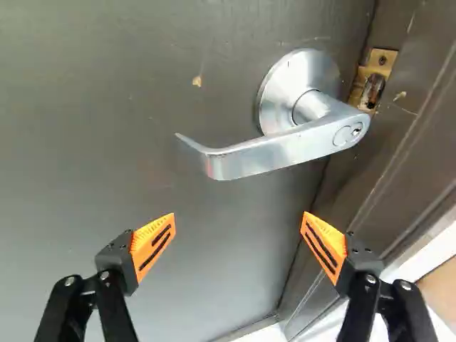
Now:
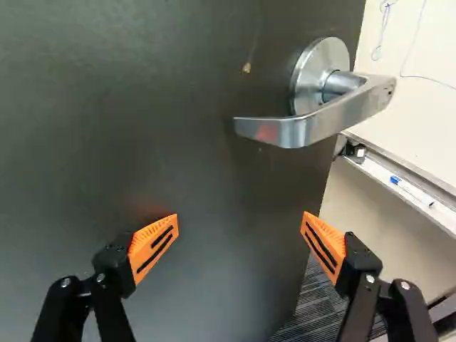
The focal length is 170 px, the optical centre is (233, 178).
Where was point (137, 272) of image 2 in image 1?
on the gripper
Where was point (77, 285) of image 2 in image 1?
on the gripper
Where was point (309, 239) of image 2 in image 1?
on the gripper
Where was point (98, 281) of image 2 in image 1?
on the gripper
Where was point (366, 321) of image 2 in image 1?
on the gripper
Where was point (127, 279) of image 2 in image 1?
on the gripper
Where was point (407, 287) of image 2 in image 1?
on the gripper
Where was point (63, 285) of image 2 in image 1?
on the gripper
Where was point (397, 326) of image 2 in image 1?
on the gripper
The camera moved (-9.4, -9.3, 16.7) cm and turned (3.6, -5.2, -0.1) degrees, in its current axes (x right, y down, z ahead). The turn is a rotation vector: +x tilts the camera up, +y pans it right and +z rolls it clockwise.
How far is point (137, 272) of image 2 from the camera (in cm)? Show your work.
In image 1: it moves with the camera, so can't triangulate
Estimated depth ≈ 12.5 cm
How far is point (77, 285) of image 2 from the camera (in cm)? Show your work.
In image 1: it moves with the camera, so can't triangulate
Estimated depth ≈ 10.0 cm
